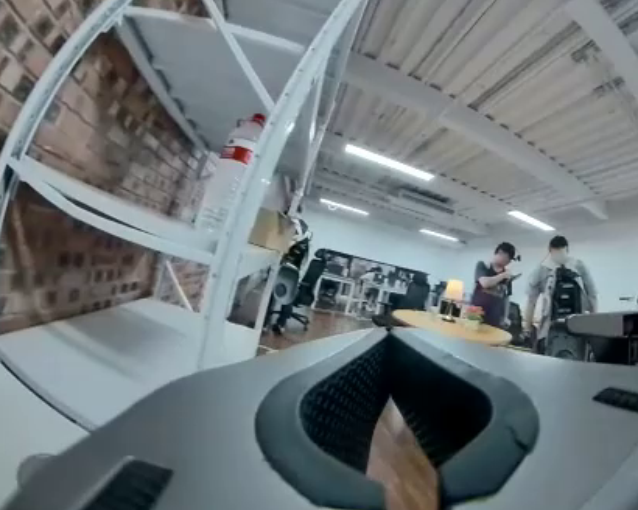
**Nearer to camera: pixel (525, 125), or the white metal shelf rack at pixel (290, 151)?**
the white metal shelf rack at pixel (290, 151)

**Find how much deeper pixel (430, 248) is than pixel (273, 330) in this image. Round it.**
1.9 m

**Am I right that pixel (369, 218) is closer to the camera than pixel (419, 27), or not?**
nope

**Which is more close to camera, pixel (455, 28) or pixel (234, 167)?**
pixel (234, 167)

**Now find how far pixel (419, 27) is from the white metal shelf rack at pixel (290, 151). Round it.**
1.7 m

